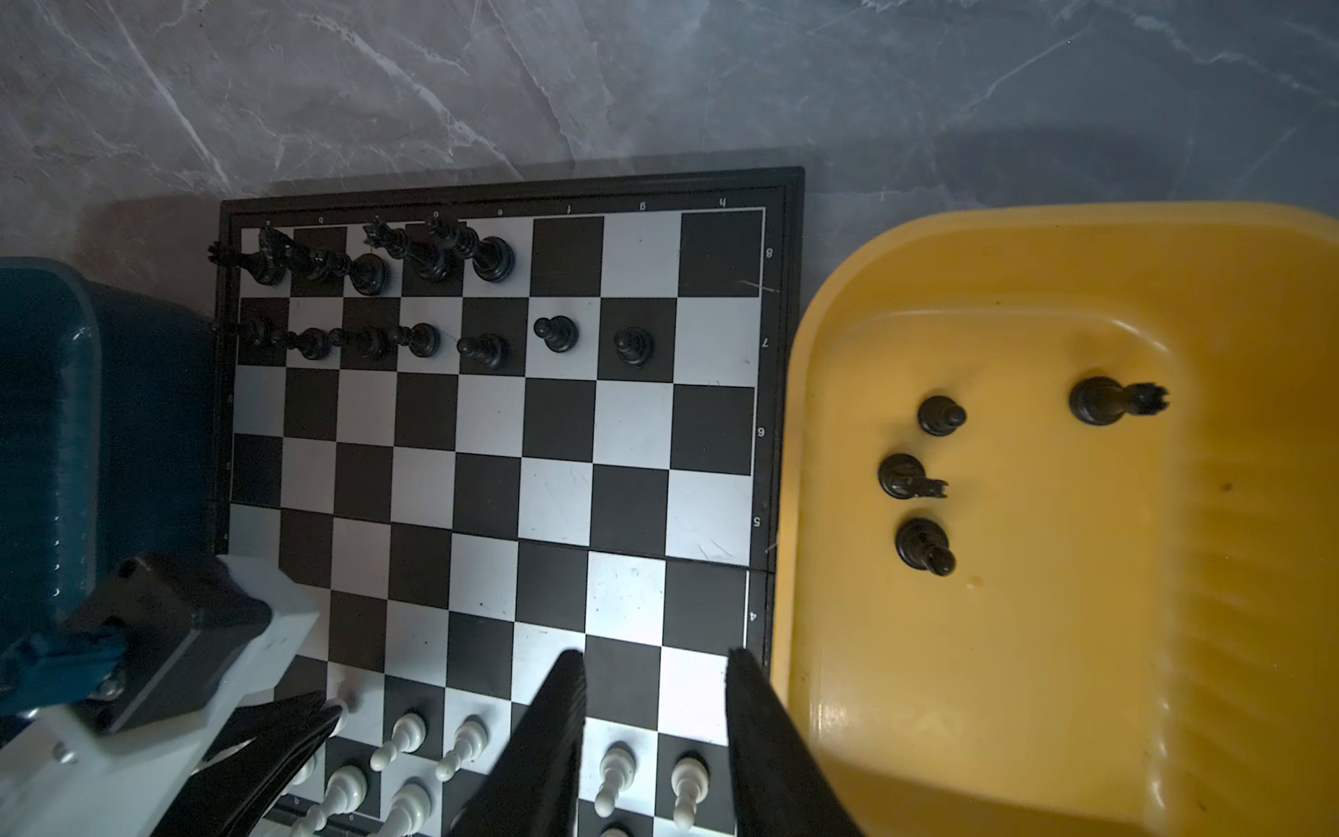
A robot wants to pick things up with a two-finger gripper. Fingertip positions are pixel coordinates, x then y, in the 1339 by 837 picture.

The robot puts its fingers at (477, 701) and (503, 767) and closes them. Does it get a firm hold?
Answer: No

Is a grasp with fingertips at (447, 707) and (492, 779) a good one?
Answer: Yes

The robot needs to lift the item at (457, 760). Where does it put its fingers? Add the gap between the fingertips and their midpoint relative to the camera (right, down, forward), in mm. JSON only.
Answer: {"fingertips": [[448, 790], [487, 695]], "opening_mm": 49, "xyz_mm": [-87, 149, 222]}

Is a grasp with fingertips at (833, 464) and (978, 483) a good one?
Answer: Yes

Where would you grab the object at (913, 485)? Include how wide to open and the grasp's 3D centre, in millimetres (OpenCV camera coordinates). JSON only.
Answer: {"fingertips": [[838, 472], [971, 477]], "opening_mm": 51, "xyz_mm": [104, 27, 196]}

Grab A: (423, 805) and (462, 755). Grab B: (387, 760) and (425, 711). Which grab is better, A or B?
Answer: B

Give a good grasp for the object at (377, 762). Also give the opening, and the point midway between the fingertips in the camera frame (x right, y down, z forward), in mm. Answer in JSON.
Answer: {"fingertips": [[387, 710], [423, 761]], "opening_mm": 28, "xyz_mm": [-121, 151, 229]}

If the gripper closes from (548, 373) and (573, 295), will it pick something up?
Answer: Yes

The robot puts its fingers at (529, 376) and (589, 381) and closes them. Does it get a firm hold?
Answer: No

